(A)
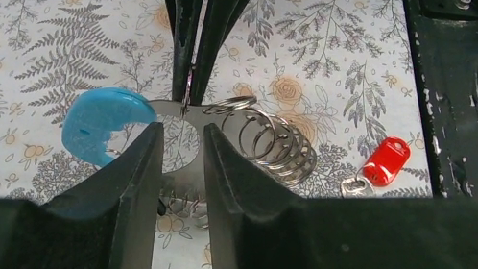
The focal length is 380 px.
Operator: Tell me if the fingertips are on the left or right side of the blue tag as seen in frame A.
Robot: right
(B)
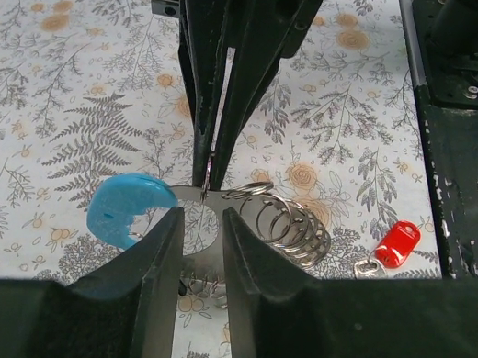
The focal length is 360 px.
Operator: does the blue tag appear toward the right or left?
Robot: left
